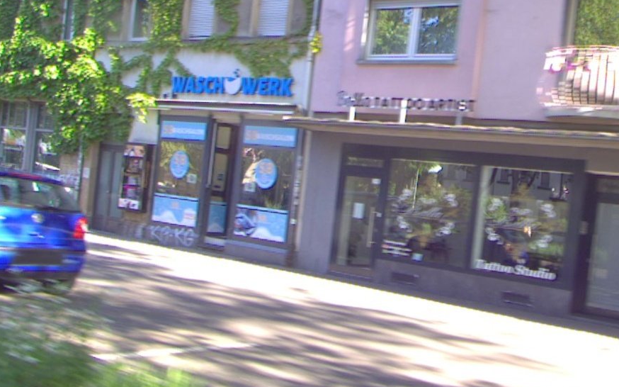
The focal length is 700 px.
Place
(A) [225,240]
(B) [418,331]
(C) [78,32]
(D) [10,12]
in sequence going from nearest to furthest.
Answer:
1. (B) [418,331]
2. (A) [225,240]
3. (C) [78,32]
4. (D) [10,12]

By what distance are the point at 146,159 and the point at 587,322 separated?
11947mm

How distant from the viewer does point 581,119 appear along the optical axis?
11.6m

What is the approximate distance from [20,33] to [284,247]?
39.4ft

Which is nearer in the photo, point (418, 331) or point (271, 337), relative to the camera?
point (271, 337)

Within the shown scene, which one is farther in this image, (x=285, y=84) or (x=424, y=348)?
(x=285, y=84)

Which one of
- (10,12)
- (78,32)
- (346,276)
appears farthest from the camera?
(10,12)

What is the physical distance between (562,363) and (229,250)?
33.2 feet

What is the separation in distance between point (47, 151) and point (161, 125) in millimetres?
6099

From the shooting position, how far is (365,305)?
11.4 m

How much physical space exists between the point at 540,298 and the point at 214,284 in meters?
5.66

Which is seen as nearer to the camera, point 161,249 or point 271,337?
point 271,337

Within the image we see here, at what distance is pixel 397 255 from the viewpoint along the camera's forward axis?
46.7 ft

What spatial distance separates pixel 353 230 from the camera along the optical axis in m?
15.9

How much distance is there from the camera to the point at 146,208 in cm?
1893

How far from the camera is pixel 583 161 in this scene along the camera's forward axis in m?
11.7

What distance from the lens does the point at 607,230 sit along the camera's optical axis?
11.8m

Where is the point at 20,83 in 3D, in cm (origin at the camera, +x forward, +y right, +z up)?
(2260, -835, 306)

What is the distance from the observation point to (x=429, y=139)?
13.7 metres

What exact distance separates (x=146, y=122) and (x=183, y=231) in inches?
120

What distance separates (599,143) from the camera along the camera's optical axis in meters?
10.9

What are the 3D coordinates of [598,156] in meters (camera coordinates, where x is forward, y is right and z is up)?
(11.53, 4.99, 0.64)

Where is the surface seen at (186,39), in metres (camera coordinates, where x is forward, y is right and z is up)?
(18.72, -2.99, 3.72)
